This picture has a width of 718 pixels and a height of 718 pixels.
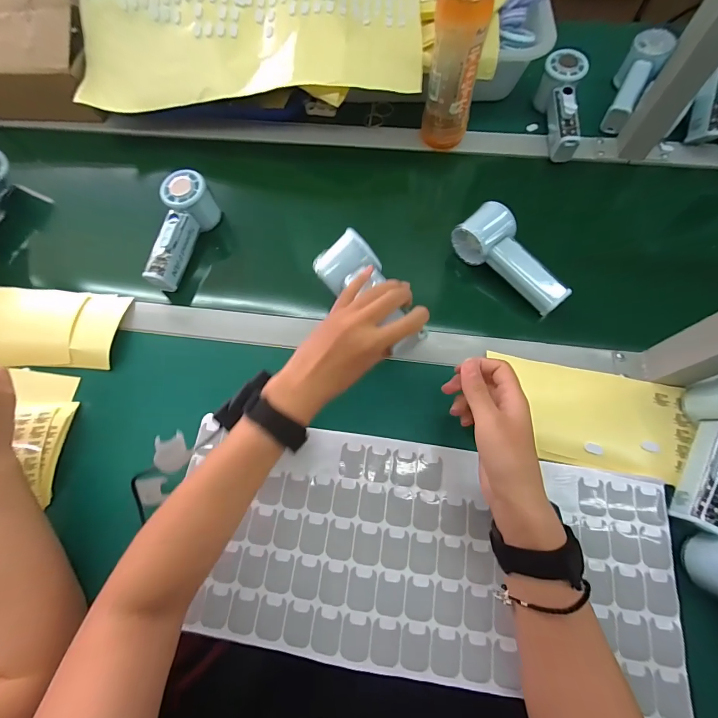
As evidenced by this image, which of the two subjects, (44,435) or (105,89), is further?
(105,89)

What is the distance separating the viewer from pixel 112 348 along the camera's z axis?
1.417 ft

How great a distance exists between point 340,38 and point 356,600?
65.7 centimetres

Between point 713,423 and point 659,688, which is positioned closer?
point 659,688

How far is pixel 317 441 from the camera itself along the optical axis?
378mm

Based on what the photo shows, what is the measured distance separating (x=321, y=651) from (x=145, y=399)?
0.338m

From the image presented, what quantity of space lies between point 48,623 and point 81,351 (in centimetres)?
27.5

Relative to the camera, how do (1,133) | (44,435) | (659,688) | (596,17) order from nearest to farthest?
1. (659,688)
2. (44,435)
3. (1,133)
4. (596,17)

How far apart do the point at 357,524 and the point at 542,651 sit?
17.0 centimetres

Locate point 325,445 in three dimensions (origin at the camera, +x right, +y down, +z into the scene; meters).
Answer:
(-0.035, 0.092, 0.376)

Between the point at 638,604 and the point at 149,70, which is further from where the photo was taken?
the point at 149,70

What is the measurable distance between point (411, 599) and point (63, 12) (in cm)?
91.8

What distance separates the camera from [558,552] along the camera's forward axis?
10.11 inches

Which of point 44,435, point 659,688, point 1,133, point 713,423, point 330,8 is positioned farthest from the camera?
point 1,133

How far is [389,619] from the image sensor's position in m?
0.319

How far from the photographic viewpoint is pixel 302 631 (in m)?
0.321

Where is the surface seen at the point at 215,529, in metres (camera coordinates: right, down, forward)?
(-0.124, 0.146, 0.305)

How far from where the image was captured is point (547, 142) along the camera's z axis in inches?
20.26

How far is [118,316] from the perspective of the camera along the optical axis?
0.447m

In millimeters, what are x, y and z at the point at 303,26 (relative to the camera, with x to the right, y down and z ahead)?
(-75, -448, 478)

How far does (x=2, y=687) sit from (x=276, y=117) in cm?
72.5

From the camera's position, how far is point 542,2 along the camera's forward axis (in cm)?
51.2

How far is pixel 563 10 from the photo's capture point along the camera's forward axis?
5.490 ft
